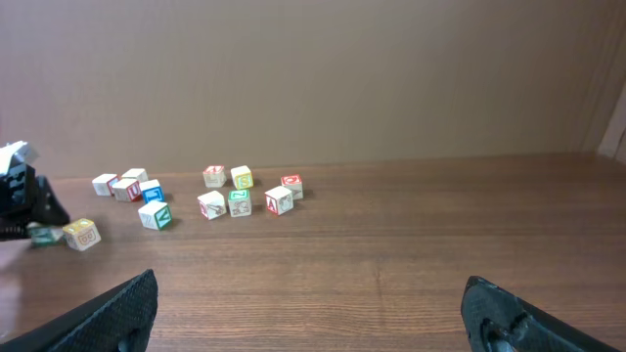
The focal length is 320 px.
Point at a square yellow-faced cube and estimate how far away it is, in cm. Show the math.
Position in the image: (81, 233)
Edge pixels: (75, 222), (87, 247)
Size in the image = sqrt((87 - 75)**2 + (247 - 222)**2) = 28 px
True size ~ 3.9 cm
Distance = focal length * true size / size in the image = 320 * 3.9 / 28 = 44.6 cm
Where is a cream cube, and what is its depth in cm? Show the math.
Position in the image: (211, 201)
Edge pixels: (208, 192), (216, 216)
Size in the image = sqrt((216 - 208)**2 + (216 - 192)**2) = 25 px
True size ~ 3.8 cm
Distance = focal length * true size / size in the image = 320 * 3.8 / 25 = 48.6 cm
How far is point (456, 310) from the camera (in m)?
0.30
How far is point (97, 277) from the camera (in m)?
0.38
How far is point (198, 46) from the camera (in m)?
0.54
